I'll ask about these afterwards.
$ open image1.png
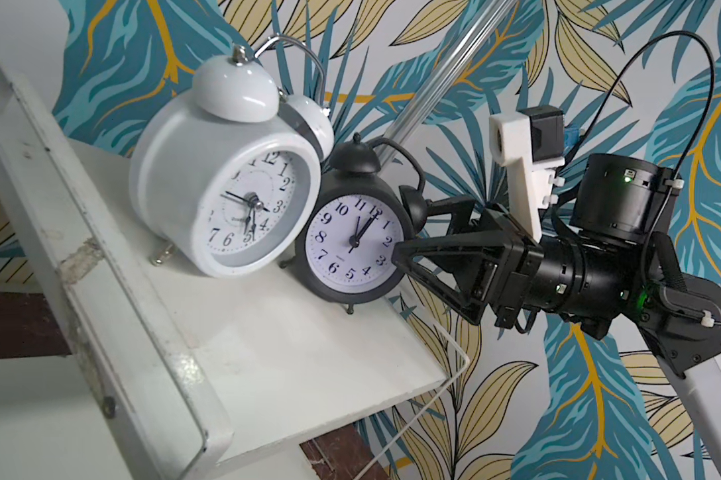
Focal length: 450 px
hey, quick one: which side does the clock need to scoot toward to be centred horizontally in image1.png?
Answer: right
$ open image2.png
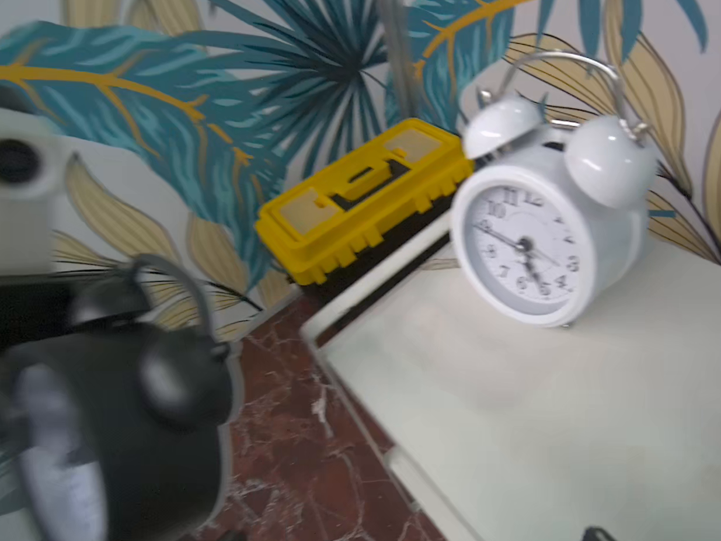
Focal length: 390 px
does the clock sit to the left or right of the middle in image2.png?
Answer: right
